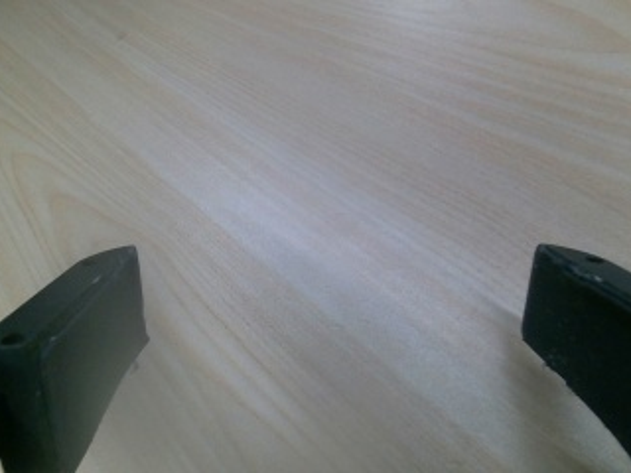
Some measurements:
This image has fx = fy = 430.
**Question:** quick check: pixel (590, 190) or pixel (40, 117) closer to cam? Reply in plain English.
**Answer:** The nearer to the camera, of pixel (590, 190) and pixel (40, 117), is pixel (590, 190).

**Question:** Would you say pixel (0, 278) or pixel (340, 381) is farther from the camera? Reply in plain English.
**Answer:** When pixel (0, 278) and pixel (340, 381) are compared by camera distance, the farther is pixel (0, 278).

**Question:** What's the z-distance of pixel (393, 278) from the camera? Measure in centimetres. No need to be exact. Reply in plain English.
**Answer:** Pixel (393, 278) lies at roughly 13 cm from the camera.

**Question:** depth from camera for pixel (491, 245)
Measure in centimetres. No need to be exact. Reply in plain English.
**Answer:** The z-distance from the camera to pixel (491, 245) is 13 cm.

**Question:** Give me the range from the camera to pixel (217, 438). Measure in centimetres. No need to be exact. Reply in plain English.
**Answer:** Measured from the camera, pixel (217, 438) is 12 cm away.

